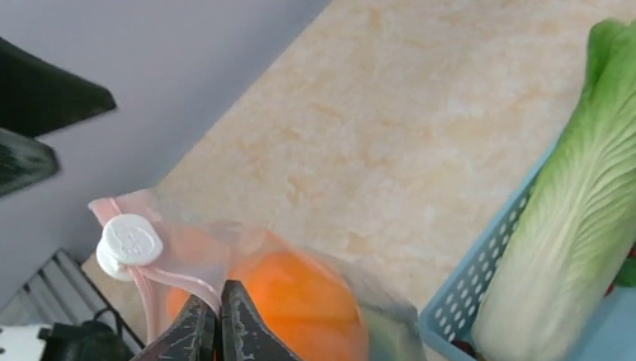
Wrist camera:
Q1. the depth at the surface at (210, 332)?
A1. 102 millimeters

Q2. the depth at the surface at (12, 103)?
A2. 283 millimeters

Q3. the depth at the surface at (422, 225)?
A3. 588 millimeters

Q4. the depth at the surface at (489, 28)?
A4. 726 millimeters

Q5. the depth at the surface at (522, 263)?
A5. 434 millimeters

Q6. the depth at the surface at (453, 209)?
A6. 589 millimeters

